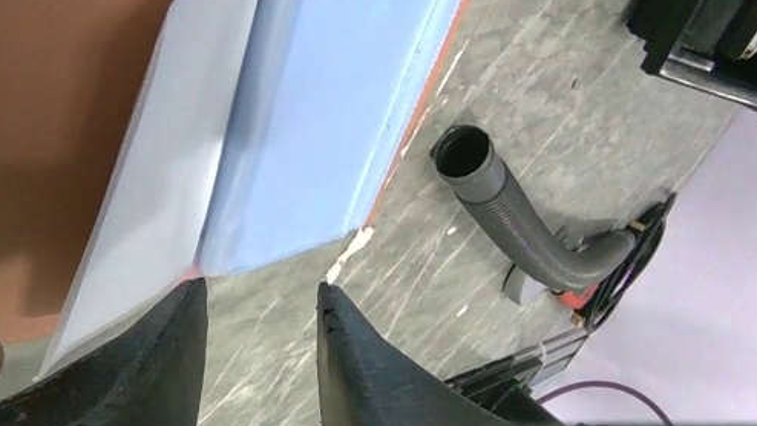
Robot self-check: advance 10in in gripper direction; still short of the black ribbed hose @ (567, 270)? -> No
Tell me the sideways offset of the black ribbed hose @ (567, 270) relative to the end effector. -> Right by 6.5in
